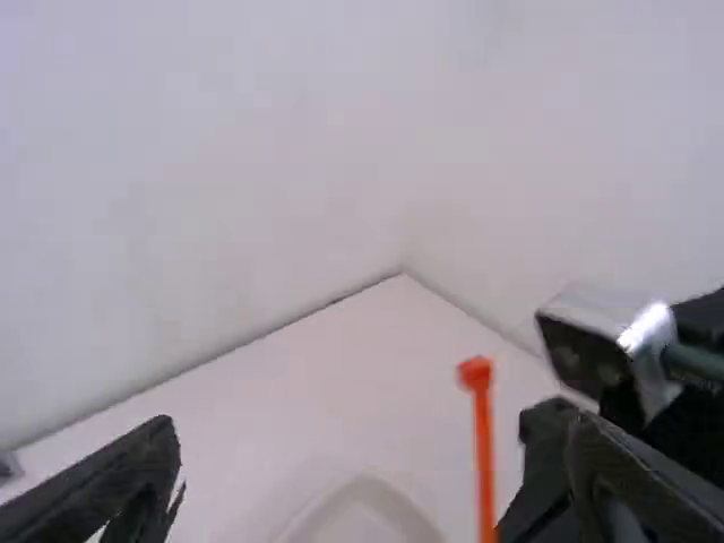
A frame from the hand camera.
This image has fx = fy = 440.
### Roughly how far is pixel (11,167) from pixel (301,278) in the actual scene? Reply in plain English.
The 3D distance between pixel (11,167) and pixel (301,278) comes to 43.1 centimetres.

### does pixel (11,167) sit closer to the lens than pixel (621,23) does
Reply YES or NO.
YES.

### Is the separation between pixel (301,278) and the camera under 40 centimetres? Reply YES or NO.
NO.

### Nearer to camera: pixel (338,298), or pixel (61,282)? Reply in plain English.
Of the two, pixel (338,298) and pixel (61,282), the one nearest the camera is pixel (61,282).

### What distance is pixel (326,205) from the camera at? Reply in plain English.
Pixel (326,205) sits 67.5 centimetres from the camera.

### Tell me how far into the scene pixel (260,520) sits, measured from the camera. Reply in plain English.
The camera is separated from pixel (260,520) by 45.1 centimetres.

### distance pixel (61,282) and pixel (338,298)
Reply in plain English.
The Euclidean distance from pixel (61,282) to pixel (338,298) measures 50.7 centimetres.

